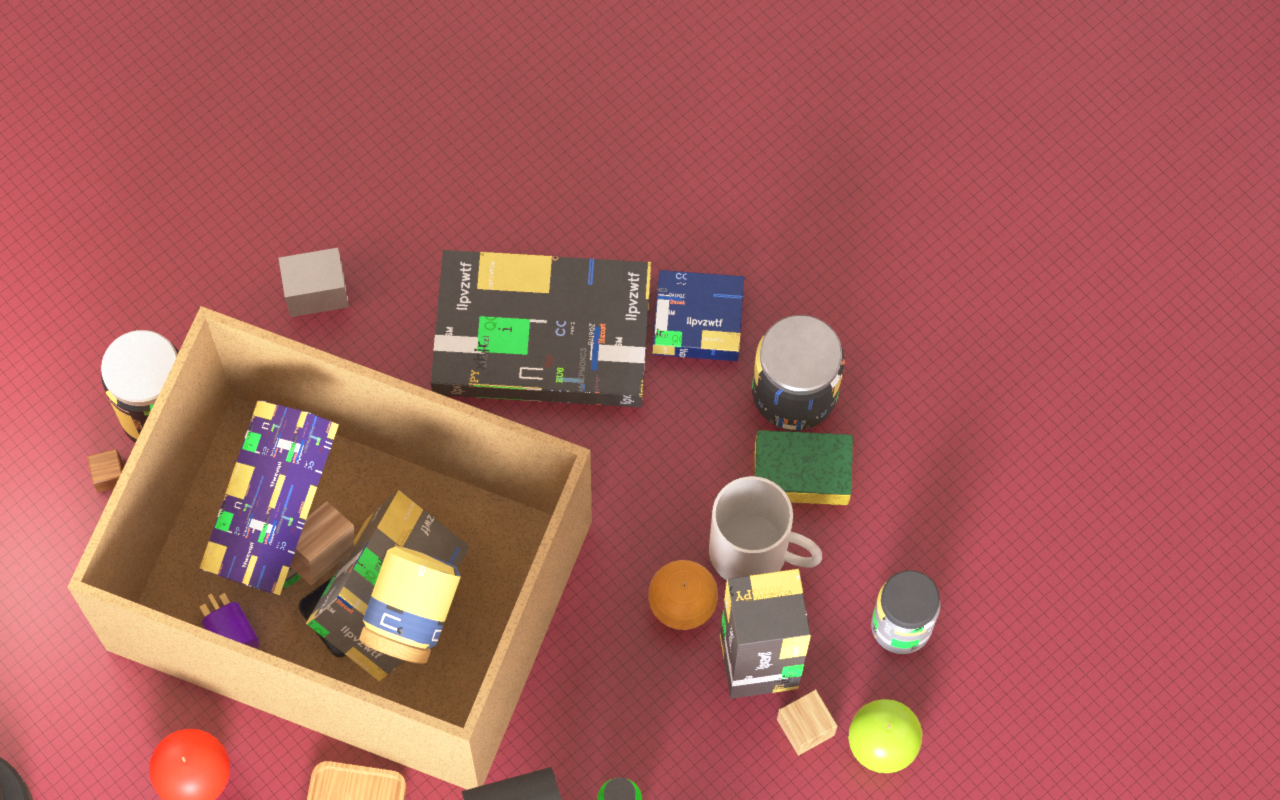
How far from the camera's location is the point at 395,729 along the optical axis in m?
2.717

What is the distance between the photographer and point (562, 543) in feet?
9.133

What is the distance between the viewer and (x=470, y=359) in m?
2.968

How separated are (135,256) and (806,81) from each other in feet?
2.407

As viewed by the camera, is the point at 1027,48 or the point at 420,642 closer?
the point at 420,642

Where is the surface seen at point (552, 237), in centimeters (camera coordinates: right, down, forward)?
(-9.2, -17.0, 305.2)

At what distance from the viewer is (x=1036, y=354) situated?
301.2 cm

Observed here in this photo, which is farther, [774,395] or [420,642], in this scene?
[774,395]

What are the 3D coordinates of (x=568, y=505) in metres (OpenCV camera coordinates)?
(-0.067, 0.099, 2.729)

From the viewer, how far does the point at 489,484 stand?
9.610 feet

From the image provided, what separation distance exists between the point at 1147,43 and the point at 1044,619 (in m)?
0.658

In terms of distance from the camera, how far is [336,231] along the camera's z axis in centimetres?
305.3

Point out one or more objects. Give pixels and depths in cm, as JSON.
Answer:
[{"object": "jar", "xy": [905, 612], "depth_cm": 281.0}, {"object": "box", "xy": [764, 633], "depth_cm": 270.0}]

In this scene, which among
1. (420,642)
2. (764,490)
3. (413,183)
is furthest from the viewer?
(413,183)

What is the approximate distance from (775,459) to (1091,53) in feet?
1.940

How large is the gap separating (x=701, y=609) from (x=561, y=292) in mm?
371

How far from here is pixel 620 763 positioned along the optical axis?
9.381ft

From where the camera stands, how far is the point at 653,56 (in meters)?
3.126
